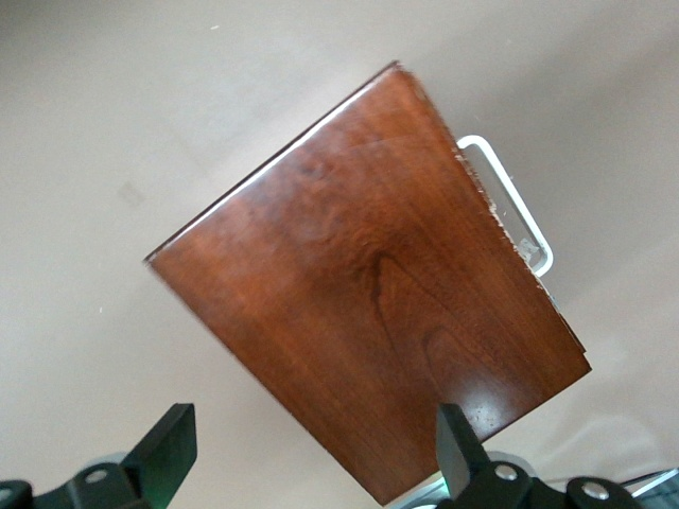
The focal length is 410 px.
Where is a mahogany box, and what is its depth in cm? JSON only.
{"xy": [370, 308], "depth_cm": 36.0}
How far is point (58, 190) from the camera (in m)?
0.513
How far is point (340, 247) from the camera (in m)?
0.343
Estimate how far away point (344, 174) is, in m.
0.327
